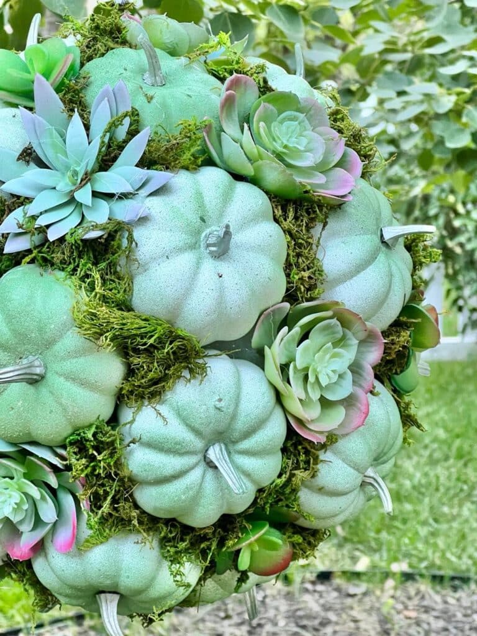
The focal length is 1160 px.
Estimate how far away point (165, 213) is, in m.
0.51
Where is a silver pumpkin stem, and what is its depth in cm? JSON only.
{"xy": [403, 231], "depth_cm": 57.2}
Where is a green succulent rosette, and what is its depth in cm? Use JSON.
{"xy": [319, 365], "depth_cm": 53.4}
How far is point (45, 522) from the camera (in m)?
0.52
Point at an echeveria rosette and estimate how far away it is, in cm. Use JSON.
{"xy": [282, 143], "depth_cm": 53.7}
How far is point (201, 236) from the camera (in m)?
0.51
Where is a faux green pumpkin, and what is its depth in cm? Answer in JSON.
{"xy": [208, 255], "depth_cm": 50.9}
